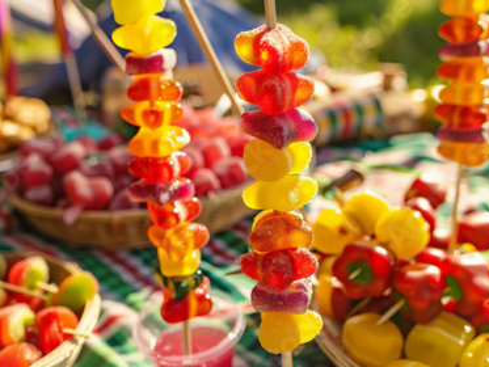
**Question:** Which is at less depth: the spot at pixel (x=70, y=247) or the spot at pixel (x=379, y=252)? Use a full sentence.
**Answer:** Of the spot at pixel (x=70, y=247) and the spot at pixel (x=379, y=252), the lower depth value goes to the spot at pixel (x=379, y=252).

**Question:** Which of these two is further from the camera: the woven wicker basket seen at (x=125, y=220), the spot at pixel (x=430, y=313)? Use a full sentence.
**Answer:** Between the woven wicker basket seen at (x=125, y=220) and the spot at pixel (x=430, y=313), the greater distance from the camera belongs to the woven wicker basket seen at (x=125, y=220).

**Question:** Give me the depth of the spot at pixel (x=210, y=198). I need it in mm. A rough figure will do. Use a full sentence.
**Answer:** Looking through the camera, the spot at pixel (x=210, y=198) is about 765 millimeters away.

**Question:** Give an estimate of the distance between the woven wicker basket seen at (x=125, y=220) and the spot at pixel (x=430, y=313). I need it in mm. A rough figure will do. Use a full sentence.
**Answer:** The distance of the woven wicker basket seen at (x=125, y=220) from the spot at pixel (x=430, y=313) is about 320 millimeters.

